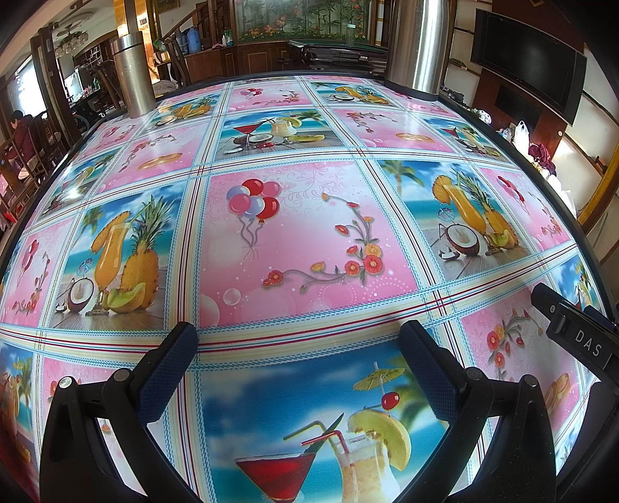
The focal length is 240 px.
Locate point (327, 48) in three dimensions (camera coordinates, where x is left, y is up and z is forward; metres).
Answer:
(-0.209, 1.433, 1.204)

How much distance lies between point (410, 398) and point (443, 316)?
1.96 inches

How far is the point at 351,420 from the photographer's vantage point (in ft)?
0.28

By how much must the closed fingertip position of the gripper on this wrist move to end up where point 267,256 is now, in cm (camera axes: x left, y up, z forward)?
(1.7, 3.3, 0.7)

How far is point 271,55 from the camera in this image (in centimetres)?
216.9

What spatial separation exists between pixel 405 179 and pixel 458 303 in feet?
0.38

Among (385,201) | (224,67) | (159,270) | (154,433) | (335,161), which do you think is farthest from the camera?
(224,67)

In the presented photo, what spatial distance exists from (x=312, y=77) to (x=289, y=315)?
1.598 feet

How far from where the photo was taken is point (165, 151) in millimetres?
224

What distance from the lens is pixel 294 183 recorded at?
17.6 centimetres

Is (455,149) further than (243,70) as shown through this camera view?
No

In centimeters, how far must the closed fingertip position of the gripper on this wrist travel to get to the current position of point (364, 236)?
6.4

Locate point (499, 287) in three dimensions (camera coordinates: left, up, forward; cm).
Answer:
(-14.1, -2.3, 12.1)

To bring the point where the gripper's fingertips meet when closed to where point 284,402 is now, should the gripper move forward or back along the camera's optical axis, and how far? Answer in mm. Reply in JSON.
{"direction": "back", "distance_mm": 38}

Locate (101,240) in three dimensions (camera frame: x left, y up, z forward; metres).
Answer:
(0.164, 0.012, 0.150)

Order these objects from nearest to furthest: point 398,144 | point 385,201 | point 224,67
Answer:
point 385,201
point 398,144
point 224,67

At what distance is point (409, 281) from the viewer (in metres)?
0.13

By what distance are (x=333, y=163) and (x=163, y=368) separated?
18.9cm

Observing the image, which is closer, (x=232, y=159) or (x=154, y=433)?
(x=154, y=433)

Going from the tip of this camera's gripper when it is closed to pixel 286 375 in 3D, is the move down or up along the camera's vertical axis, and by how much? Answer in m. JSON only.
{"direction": "down", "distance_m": 0.021}

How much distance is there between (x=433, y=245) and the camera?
0.14 meters

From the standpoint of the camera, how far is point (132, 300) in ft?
0.40

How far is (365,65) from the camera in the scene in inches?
53.82

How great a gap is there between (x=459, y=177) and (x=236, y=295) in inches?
9.12

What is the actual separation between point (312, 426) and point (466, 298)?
0.377 ft

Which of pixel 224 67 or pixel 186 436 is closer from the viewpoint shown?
pixel 186 436

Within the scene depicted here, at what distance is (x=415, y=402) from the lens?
0.09 metres
